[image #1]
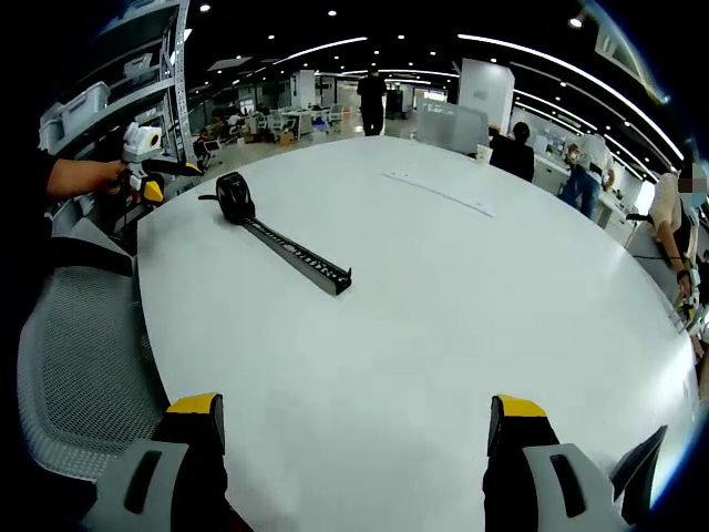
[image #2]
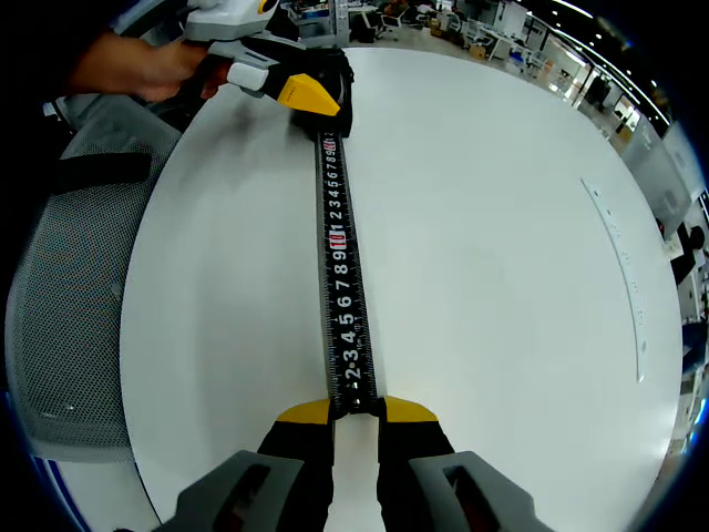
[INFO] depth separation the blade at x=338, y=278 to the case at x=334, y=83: 2.0 centimetres
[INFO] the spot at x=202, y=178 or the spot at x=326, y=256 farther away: The spot at x=202, y=178
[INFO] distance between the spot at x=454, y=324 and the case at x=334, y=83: 21.4 centimetres
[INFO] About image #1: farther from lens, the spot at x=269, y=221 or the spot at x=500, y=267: The spot at x=269, y=221
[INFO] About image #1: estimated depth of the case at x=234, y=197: 34.1 centimetres
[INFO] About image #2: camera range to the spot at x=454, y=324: 14.0 centimetres
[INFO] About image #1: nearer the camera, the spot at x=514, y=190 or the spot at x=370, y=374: The spot at x=370, y=374
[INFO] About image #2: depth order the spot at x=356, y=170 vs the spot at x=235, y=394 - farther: The spot at x=356, y=170
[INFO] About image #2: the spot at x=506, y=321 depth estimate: 14.0 centimetres
